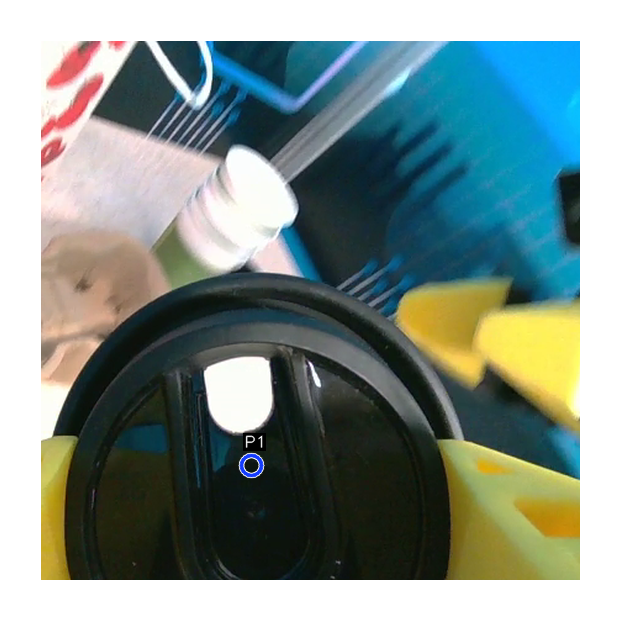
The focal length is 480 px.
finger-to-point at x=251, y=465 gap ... 0.6 centimetres
